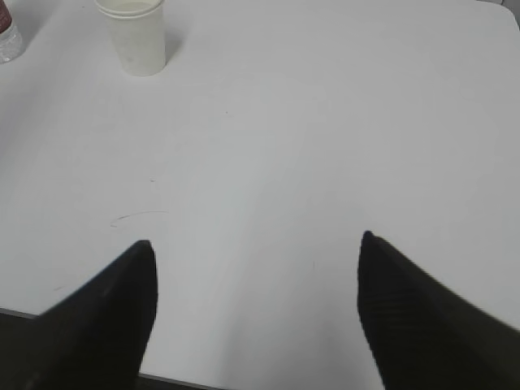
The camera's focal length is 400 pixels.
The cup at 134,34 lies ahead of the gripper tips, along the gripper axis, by 0.361 metres.
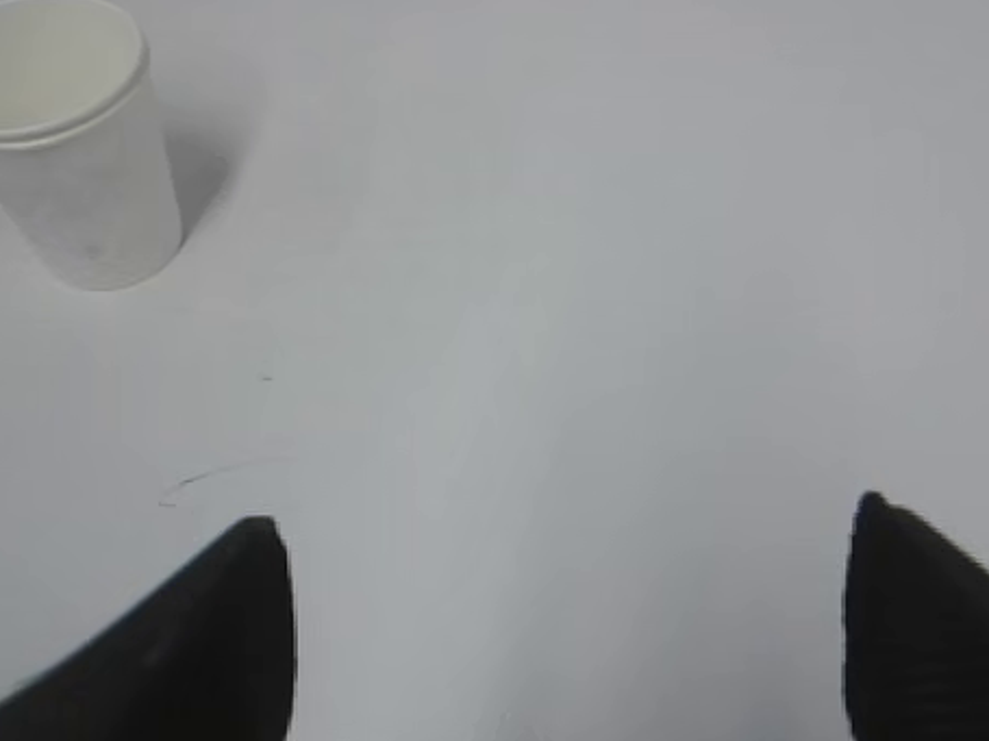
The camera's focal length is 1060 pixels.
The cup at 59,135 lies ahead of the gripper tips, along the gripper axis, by 0.252 metres.
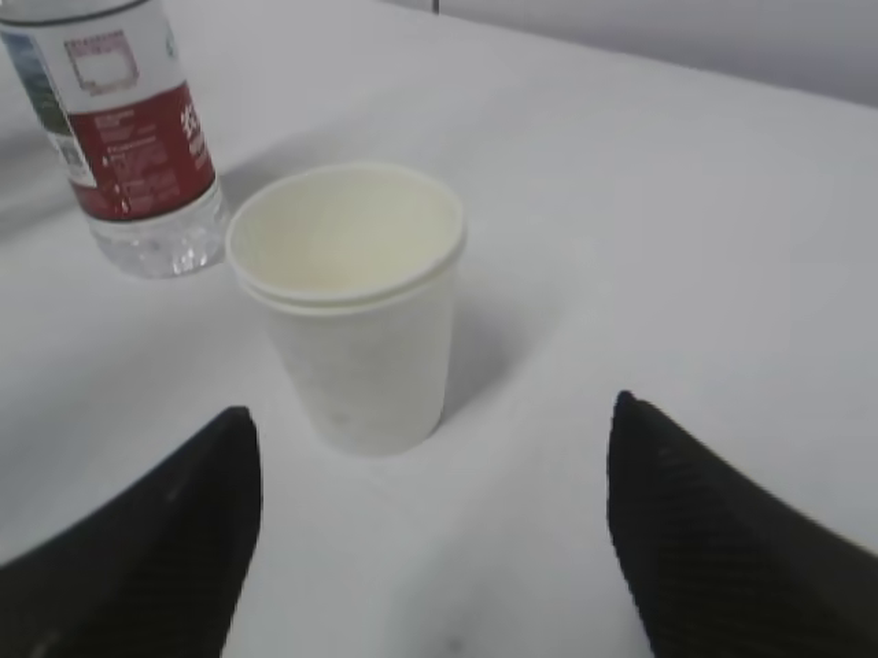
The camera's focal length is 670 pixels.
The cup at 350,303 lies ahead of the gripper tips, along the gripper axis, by 0.076 metres.
